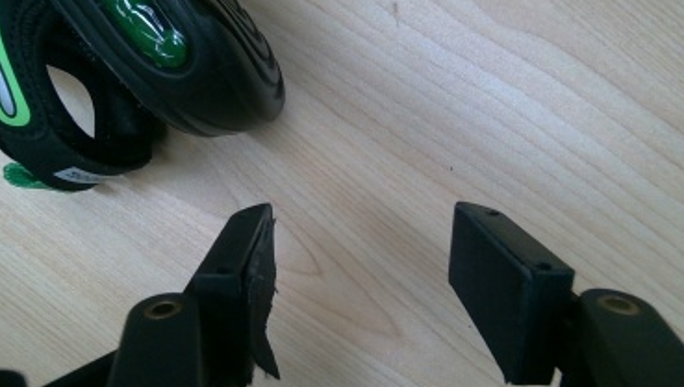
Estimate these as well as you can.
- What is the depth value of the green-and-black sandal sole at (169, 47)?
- 0.095 m
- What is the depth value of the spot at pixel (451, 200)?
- 0.162 m
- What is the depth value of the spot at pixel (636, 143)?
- 0.164 m
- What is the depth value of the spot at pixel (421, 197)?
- 0.162 m
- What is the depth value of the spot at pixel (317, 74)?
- 0.161 m
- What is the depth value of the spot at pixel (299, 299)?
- 0.160 m
